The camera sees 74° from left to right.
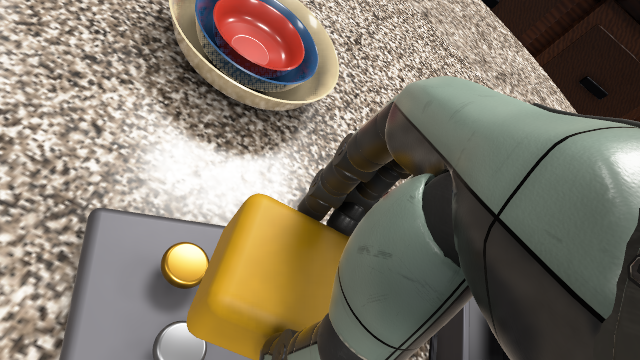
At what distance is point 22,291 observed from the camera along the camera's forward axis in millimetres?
291

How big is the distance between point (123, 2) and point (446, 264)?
19.89 inches

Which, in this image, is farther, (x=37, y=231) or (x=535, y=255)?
(x=37, y=231)

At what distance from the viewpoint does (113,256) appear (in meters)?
0.316

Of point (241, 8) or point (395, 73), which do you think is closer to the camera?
point (241, 8)

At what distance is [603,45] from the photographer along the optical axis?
1986 mm

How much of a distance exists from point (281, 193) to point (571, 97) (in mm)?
2245

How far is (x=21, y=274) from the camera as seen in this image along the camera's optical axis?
29.5cm

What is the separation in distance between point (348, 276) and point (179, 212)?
31.1 cm

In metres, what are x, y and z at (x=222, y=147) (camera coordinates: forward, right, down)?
(0.444, -0.101, -0.034)

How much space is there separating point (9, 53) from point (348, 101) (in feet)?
1.272

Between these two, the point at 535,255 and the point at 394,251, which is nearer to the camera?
the point at 535,255

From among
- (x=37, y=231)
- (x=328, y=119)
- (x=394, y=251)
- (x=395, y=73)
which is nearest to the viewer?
(x=394, y=251)

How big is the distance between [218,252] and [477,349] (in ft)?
1.319

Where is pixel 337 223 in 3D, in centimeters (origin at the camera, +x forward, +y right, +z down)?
(20.4, 0.8, 2.1)

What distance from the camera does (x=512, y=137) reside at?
7.6 cm

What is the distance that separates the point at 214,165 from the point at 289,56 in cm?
18.4

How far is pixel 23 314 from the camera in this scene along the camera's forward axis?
0.284m

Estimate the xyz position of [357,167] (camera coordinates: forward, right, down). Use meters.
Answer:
(0.171, 0.015, -0.005)

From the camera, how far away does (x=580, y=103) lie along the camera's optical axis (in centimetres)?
221.3

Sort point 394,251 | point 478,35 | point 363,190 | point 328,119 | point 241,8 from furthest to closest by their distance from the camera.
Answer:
point 478,35, point 328,119, point 241,8, point 363,190, point 394,251

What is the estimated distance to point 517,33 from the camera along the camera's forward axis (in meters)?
2.042

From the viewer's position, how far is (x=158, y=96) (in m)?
0.434
